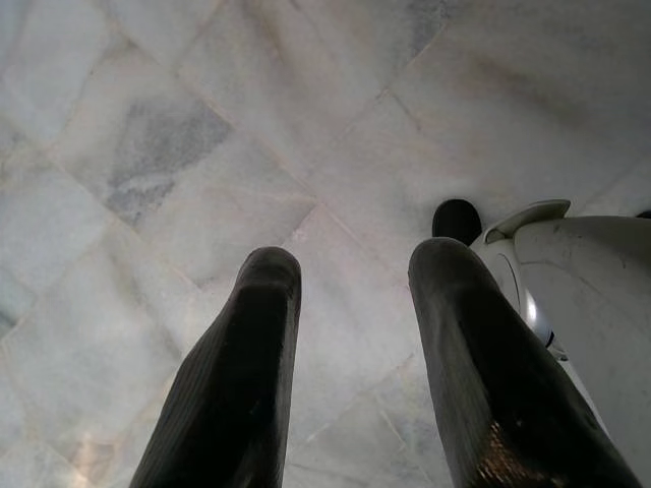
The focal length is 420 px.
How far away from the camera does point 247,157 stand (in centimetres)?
64.5

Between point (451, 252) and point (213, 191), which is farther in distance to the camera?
point (213, 191)

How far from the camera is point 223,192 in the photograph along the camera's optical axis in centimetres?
66.0

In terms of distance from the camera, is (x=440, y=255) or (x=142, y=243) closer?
(x=440, y=255)

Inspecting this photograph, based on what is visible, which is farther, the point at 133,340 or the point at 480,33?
the point at 133,340

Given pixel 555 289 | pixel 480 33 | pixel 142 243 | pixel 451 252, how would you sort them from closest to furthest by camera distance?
pixel 451 252, pixel 555 289, pixel 480 33, pixel 142 243

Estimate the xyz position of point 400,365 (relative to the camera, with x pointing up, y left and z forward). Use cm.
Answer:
(-19.1, -11.1, 64.5)

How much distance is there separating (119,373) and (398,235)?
0.555 meters

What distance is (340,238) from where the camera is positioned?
63.8 centimetres

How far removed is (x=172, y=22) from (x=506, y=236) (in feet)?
1.954

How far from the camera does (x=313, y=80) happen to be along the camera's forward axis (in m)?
0.612

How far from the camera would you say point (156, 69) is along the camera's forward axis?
25.61 inches

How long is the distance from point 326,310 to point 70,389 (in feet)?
1.695

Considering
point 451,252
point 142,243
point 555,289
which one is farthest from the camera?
point 142,243

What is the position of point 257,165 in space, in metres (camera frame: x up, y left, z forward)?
(0.121, 0.111, 0.644)

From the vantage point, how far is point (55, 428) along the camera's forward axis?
784 millimetres

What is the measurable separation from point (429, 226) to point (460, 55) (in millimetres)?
243

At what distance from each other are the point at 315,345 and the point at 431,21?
0.508 meters

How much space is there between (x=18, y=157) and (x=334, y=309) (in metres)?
0.608

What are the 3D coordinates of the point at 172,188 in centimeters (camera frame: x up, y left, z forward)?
(8.9, 25.5, 67.4)

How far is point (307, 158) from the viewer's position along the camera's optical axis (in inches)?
24.79

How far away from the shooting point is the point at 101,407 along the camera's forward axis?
2.495 ft

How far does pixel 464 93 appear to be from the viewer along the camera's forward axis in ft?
1.911
